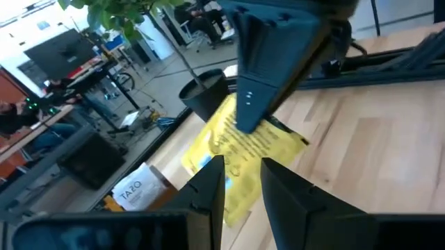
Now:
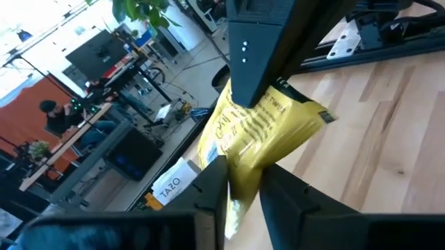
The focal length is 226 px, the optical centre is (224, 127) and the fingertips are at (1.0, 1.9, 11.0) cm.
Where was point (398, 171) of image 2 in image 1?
[325, 179]
